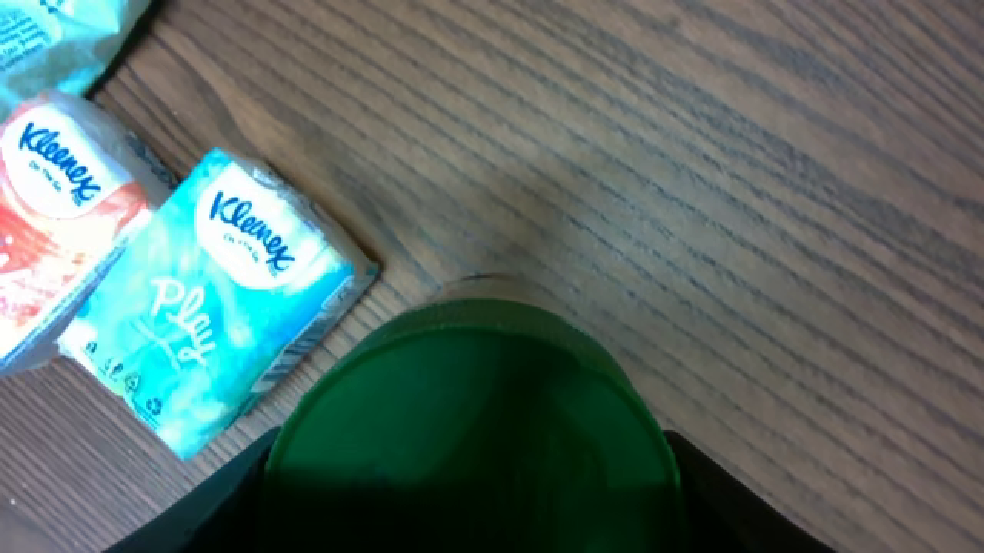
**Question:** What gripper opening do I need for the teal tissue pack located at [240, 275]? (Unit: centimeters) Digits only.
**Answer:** 7.4

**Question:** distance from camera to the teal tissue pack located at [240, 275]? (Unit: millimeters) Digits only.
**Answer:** 135

